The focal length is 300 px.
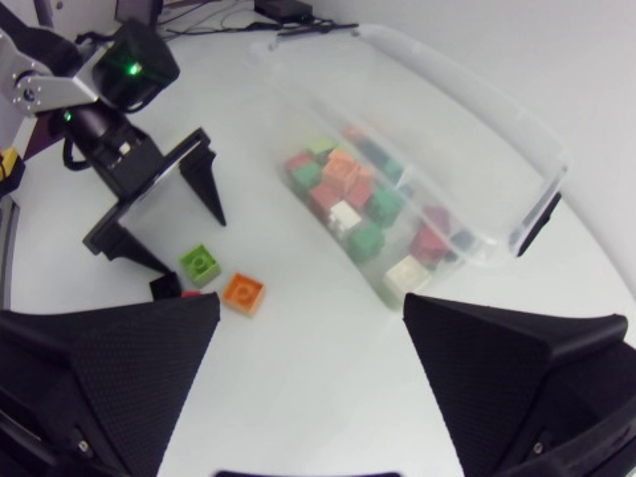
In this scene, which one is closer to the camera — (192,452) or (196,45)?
(192,452)

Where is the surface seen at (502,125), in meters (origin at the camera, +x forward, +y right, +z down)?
(0.241, 0.183, -0.109)

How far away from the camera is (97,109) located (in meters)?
0.184

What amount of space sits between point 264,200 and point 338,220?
0.362 ft

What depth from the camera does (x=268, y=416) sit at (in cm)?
23.1

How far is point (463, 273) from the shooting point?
0.323m

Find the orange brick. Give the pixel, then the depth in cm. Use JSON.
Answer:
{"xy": [244, 290], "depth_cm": 28.1}

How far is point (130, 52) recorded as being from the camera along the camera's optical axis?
15.6 centimetres

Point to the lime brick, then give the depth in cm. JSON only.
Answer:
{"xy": [200, 263], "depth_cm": 29.4}

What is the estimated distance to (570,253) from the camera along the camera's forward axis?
349mm

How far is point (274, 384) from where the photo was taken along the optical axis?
0.248 metres

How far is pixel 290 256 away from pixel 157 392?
0.261 meters

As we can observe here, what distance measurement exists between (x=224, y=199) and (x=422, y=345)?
0.320 meters

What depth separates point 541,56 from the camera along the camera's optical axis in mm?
339

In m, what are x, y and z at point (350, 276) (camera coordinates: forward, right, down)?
(0.315, 0.034, 0.040)

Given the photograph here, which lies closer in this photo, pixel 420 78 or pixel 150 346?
pixel 150 346

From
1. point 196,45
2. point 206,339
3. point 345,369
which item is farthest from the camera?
point 196,45

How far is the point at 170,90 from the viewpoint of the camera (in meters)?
0.511

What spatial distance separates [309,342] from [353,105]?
0.986 feet

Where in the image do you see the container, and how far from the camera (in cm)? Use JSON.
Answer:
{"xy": [433, 139], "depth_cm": 31.9}
